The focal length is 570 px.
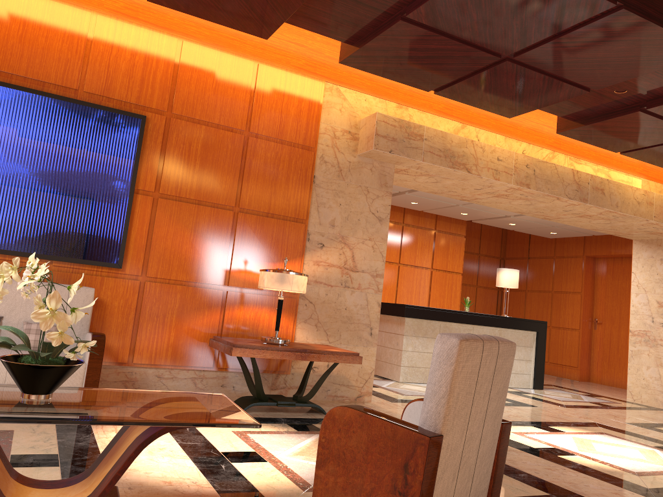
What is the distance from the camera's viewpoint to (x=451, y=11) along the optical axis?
430 cm

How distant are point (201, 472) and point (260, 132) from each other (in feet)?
11.9

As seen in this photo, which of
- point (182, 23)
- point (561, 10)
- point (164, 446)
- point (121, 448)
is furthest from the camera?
point (182, 23)

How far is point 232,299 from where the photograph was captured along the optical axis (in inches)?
225

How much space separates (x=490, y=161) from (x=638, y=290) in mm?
4775

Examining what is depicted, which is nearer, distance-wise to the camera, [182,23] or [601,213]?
[182,23]

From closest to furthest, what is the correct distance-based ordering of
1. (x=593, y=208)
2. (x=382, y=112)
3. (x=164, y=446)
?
(x=164, y=446), (x=382, y=112), (x=593, y=208)

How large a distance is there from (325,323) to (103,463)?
12.5 ft

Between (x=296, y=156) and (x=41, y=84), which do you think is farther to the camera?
(x=296, y=156)

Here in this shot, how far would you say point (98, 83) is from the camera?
5.30 m

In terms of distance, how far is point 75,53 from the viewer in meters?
5.23

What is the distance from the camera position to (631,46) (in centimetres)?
450

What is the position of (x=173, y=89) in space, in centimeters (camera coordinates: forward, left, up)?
(563, 155, 134)

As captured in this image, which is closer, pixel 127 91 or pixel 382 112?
pixel 127 91

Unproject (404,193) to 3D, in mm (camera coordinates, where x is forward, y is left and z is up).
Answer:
(9385, -1202, 530)

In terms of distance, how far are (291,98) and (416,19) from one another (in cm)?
205

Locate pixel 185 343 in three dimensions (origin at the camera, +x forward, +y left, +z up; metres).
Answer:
(5.49, 1.40, -1.13)

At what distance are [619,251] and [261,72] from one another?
9.03 meters

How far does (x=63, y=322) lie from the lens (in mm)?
2170

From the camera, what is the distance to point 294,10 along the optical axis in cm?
453

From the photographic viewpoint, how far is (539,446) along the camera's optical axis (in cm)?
502

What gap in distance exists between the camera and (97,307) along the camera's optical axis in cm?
516

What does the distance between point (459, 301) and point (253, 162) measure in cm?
724
